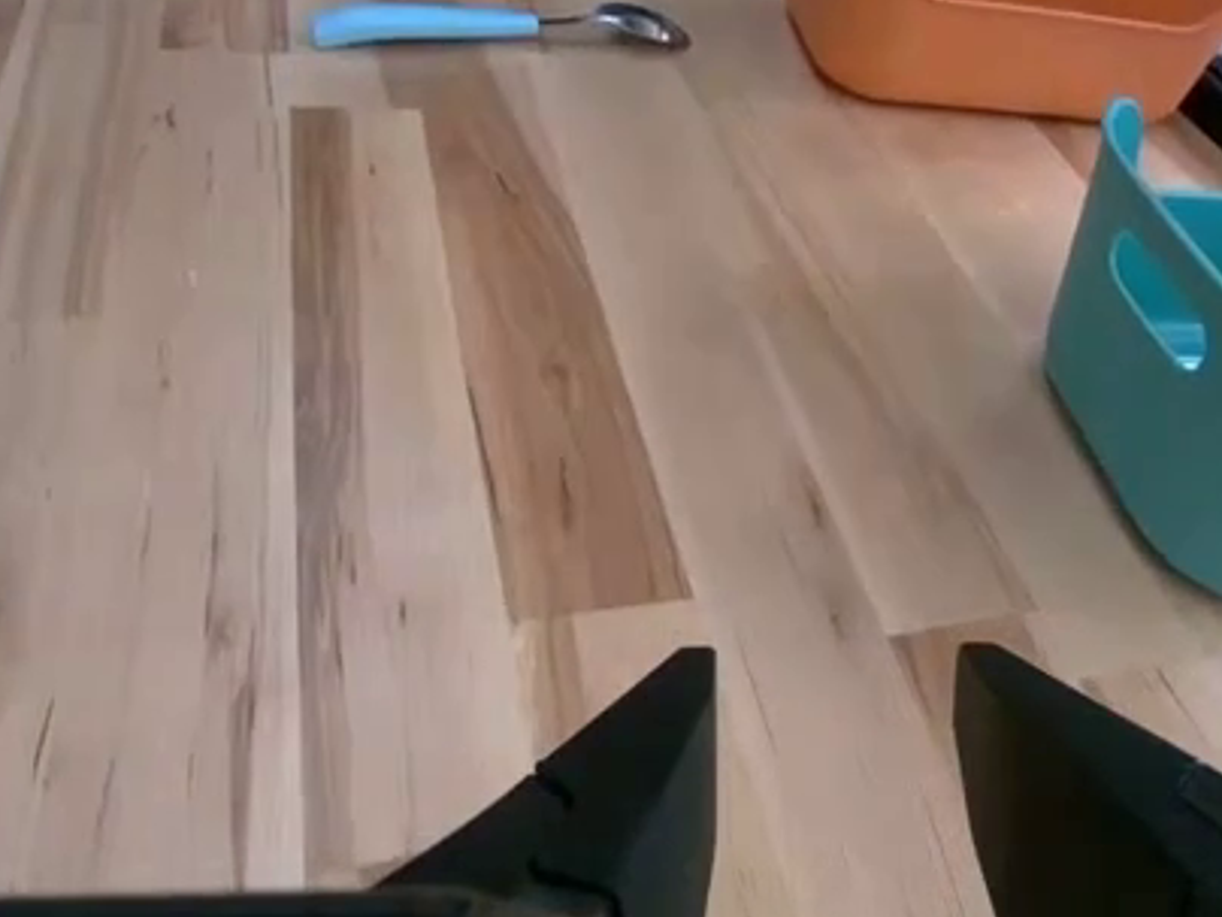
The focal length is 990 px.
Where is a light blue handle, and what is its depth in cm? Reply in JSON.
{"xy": [364, 22], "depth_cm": 37.4}
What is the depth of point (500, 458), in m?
0.255
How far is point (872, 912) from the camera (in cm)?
19.6
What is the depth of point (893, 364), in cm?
31.2
